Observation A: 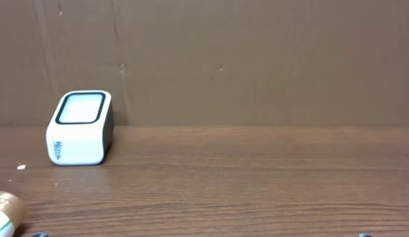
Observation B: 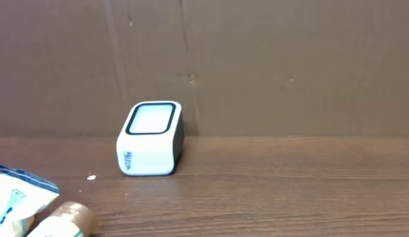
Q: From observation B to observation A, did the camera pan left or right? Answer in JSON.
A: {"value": "right"}
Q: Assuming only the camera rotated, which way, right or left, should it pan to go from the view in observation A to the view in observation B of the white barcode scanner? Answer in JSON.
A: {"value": "left"}
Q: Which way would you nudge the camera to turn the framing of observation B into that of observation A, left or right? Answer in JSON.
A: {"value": "right"}
